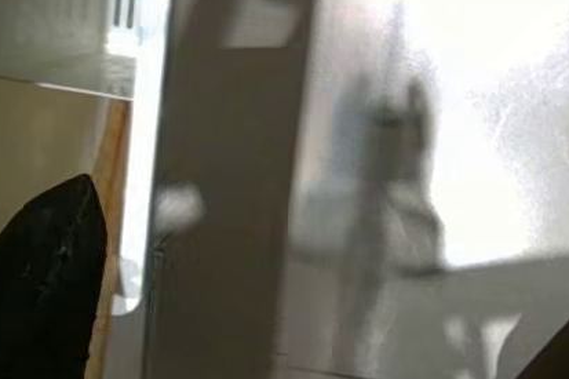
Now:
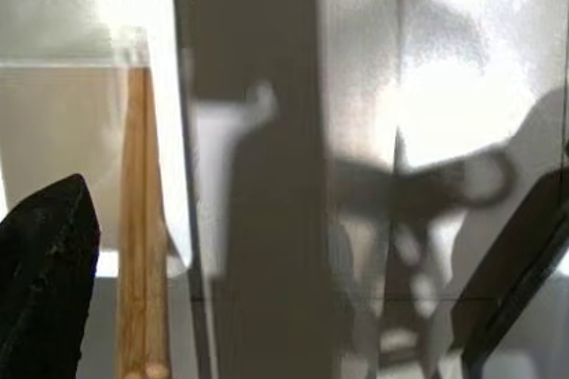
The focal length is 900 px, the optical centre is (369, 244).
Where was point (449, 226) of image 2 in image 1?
[502, 326]
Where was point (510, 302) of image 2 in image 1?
out of view
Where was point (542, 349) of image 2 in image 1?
out of view
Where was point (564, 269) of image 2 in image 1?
out of view
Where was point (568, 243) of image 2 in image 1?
out of view
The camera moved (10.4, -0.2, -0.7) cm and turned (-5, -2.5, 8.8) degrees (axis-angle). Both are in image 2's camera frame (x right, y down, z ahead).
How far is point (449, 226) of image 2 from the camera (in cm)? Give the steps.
In image 1: (502, 326)
Lens distortion: small
Corrected for the turn = (502, 326) rotated by (5, 2.5, -8.8) degrees = (547, 223)
Shift in x = 547 − 449 = 98 px
Pixels from centre = 547 − 369 = 178 px
Depth = (focal length × move right − pixels from centre × move ahead) / shift = (900 × 10.4 − 178 × (-0.7)) / 98 = (9360 − (-124.6)) / 98 = 9484.6 / 98 = 96.8 cm
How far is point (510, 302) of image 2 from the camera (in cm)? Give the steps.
In image 1: out of view, so can't triangulate
Depth ≈ 74.2 cm
